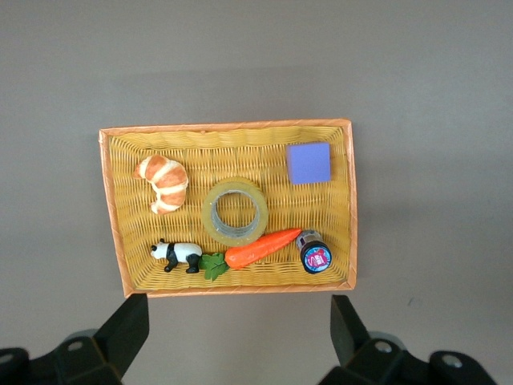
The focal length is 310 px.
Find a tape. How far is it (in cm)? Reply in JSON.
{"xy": [228, 236], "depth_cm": 52.6}
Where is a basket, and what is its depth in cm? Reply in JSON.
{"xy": [214, 152], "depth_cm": 54.8}
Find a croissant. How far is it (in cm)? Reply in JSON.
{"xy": [166, 176], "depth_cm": 50.3}
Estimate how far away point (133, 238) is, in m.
0.54
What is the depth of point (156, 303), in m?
0.60
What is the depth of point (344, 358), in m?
0.12
